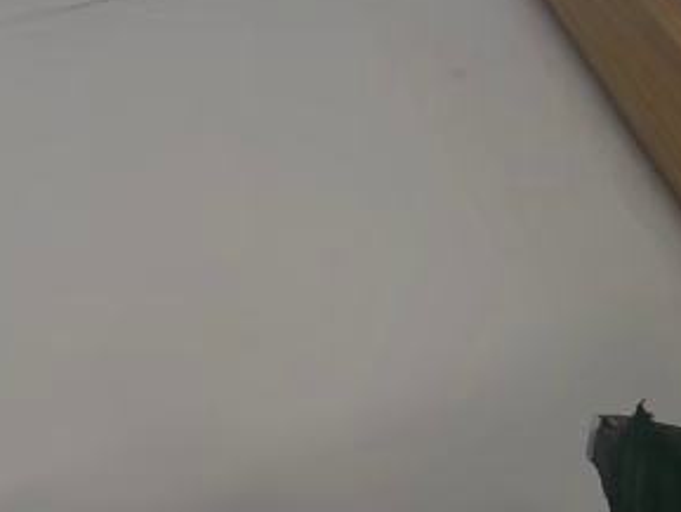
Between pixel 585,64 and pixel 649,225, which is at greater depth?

pixel 585,64

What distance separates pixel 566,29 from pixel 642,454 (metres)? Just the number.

0.181

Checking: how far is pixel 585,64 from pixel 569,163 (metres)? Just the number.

0.038

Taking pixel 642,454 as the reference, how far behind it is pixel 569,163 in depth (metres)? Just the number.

0.126

